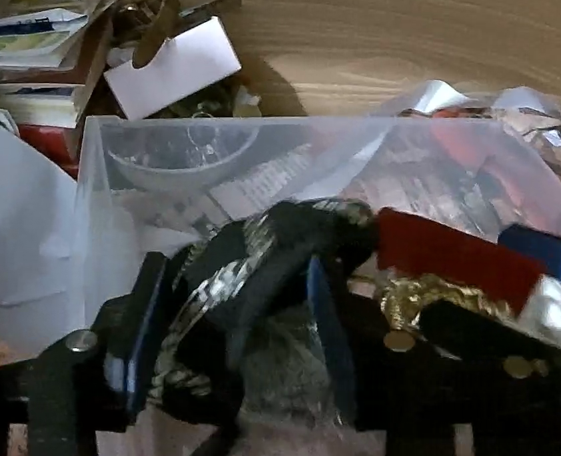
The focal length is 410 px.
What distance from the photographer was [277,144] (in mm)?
213

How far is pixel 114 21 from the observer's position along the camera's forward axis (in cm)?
20.7

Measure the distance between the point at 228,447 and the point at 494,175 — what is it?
23.1 centimetres

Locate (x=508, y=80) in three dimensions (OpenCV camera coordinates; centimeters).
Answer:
(23.5, -13.8, 34.9)

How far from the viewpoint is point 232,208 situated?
23.9 centimetres

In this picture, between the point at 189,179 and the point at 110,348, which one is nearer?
the point at 110,348

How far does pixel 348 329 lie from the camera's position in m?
0.089

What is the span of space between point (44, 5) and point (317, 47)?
0.658 ft

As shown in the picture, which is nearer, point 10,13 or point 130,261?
point 10,13

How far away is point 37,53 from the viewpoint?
0.137 meters

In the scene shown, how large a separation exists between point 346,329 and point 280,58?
0.826 ft

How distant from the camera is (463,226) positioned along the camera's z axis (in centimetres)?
27.3

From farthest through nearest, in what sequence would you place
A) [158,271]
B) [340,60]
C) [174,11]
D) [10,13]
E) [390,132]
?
[340,60], [390,132], [174,11], [10,13], [158,271]

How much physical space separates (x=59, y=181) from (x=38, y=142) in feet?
0.077

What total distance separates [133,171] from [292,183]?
0.096m

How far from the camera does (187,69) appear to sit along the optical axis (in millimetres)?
206

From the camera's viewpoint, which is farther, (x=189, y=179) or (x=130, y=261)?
(x=189, y=179)

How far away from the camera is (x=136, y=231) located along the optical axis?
0.710 ft

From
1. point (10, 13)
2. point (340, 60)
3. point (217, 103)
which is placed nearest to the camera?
point (10, 13)

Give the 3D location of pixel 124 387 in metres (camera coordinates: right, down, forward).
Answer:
(-0.030, 0.034, 0.075)

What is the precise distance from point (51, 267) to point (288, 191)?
0.144 m

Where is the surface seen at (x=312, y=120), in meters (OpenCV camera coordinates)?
(0.016, -0.052, 0.196)

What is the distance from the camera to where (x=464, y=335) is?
0.114 metres
